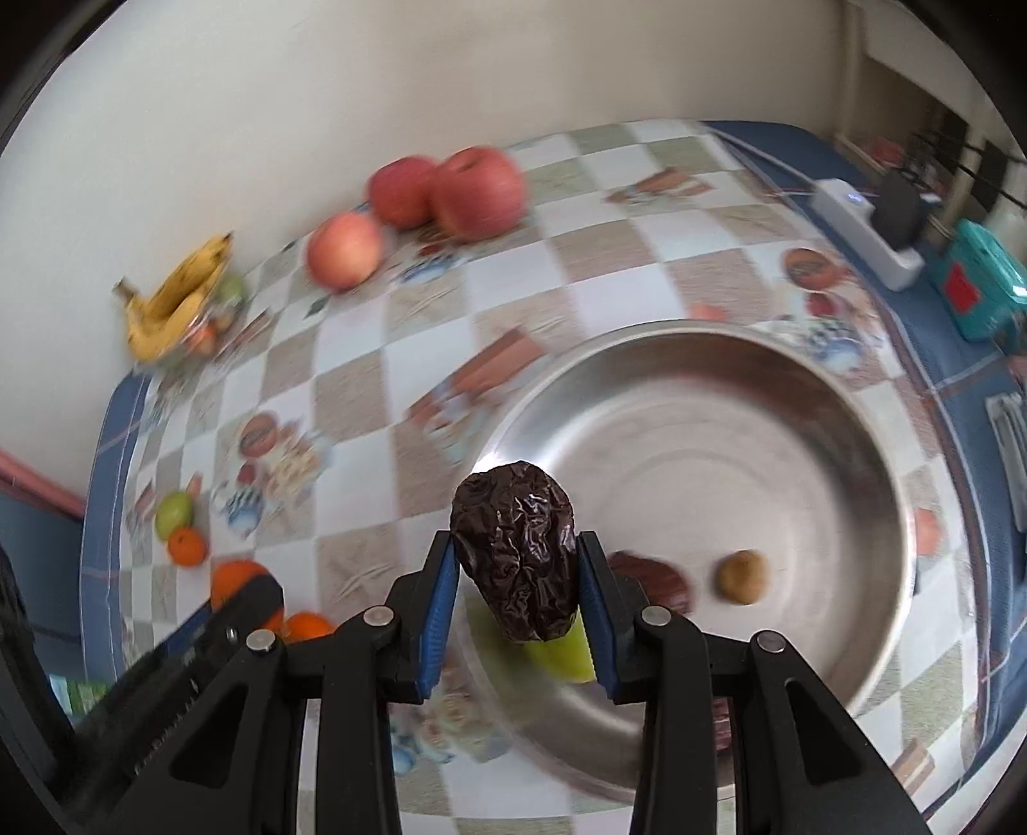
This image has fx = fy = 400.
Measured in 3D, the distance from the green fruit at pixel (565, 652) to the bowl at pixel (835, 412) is 17.4 cm.
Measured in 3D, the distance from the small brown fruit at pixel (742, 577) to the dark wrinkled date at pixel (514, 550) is 11.0 cm.
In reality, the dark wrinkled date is 3.4 cm wide.
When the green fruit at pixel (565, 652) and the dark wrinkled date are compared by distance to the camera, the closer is the dark wrinkled date.
